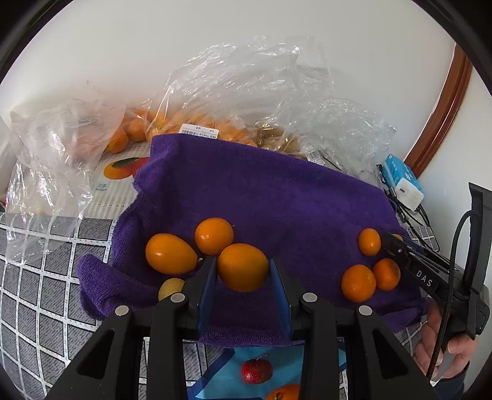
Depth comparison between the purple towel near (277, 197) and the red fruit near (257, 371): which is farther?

Out of the purple towel near (277, 197) and the red fruit near (257, 371), the one further from the camera is the purple towel.

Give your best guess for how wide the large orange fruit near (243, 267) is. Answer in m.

The large orange fruit near (243, 267) is approximately 0.032 m in width.

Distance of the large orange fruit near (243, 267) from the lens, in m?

The large orange fruit near (243, 267) appears at a camera distance of 0.107 m.

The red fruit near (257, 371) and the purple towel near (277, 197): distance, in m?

The red fruit near (257, 371) and the purple towel near (277, 197) are 0.185 m apart.

